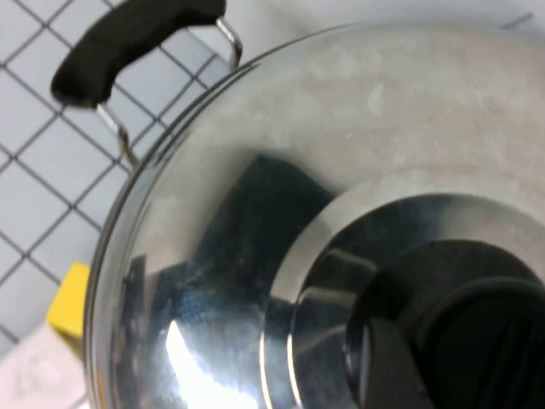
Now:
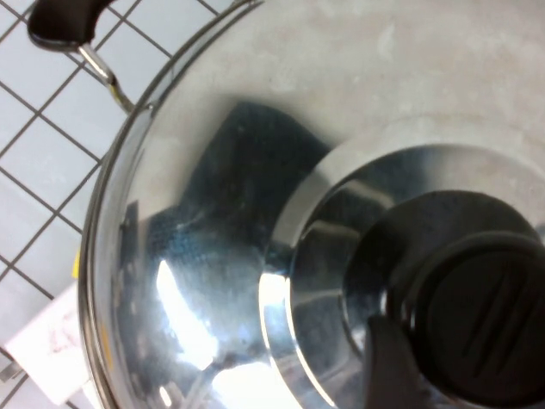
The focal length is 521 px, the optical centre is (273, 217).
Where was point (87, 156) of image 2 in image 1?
[59, 200]
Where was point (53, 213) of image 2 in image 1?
[23, 255]
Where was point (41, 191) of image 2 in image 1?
[12, 234]
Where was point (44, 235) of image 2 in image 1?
[13, 278]
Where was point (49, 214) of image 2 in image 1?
[18, 256]
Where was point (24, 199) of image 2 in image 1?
out of view
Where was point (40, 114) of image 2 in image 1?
[16, 158]
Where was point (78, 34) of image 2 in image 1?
[97, 92]
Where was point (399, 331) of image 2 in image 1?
on the gripper
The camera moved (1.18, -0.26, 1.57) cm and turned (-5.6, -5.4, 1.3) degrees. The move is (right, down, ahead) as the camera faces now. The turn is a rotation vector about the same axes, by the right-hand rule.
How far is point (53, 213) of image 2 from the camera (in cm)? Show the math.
Same point in image 1: (23, 255)
Lens distortion: small
Corrected for the turn = (23, 255) rotated by (5.6, 5.4, -1.3) degrees = (82, 208)
Shift in x = 82 - 53 = 29 px
Pixels from centre = 82 - 273 = -191 px
Depth = (focal length × move right - pixels from centre × move ahead) / shift = (521 × 1.18 - (-191) × 1.57) / 29 = (614.78 - (-299.87)) / 29 = 914.65 / 29 = 31.5 cm
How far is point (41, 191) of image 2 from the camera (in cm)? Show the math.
Same point in image 1: (12, 234)
Lens distortion: small
Corrected for the turn = (12, 234) rotated by (5.6, 5.4, -1.3) degrees = (70, 188)
Shift in x = 70 - 41 = 29 px
Pixels from centre = 70 - 273 = -203 px
Depth = (focal length × move right - pixels from centre × move ahead) / shift = (521 × 1.18 - (-203) × 1.57) / 29 = (614.78 - (-318.71)) / 29 = 933.49 / 29 = 32.2 cm
